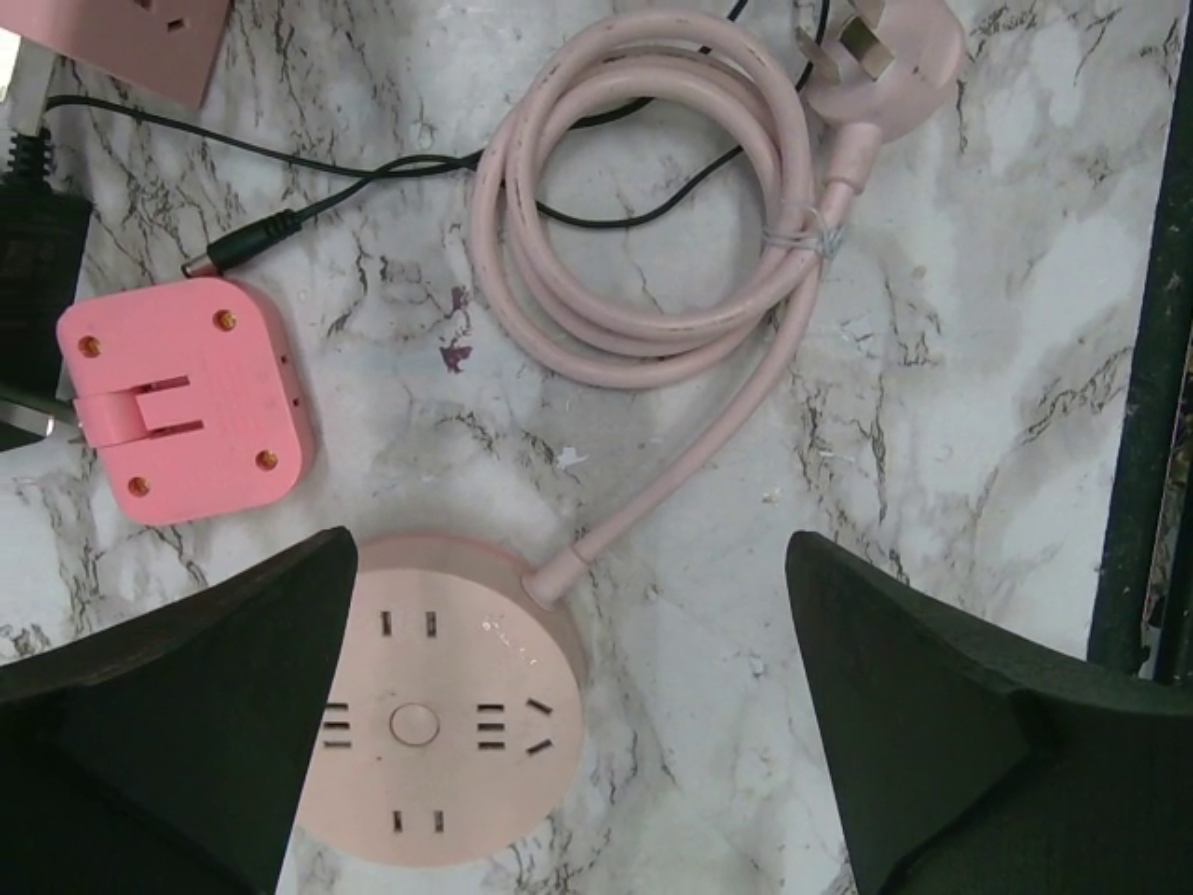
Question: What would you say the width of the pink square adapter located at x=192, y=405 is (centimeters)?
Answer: approximately 5.9 cm

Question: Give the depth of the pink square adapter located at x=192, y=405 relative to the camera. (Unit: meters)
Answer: approximately 0.201 m

